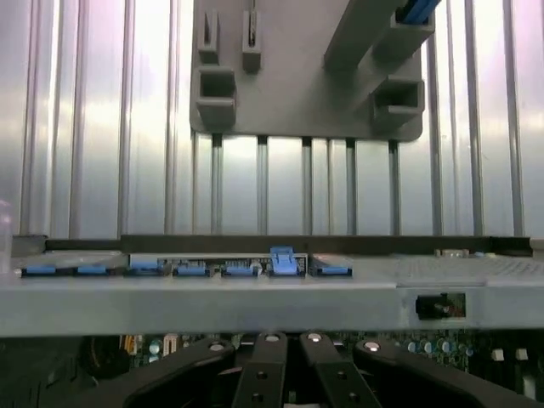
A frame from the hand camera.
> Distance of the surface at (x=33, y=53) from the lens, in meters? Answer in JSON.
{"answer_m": 0.282}
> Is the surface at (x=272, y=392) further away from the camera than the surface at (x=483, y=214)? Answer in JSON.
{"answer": false}
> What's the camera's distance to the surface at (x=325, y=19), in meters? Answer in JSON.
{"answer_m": 0.300}
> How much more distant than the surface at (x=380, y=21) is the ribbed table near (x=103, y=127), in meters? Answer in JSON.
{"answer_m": 0.056}
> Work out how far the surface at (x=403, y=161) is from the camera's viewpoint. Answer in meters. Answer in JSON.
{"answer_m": 0.304}
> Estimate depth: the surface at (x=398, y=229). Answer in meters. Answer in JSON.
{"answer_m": 0.298}
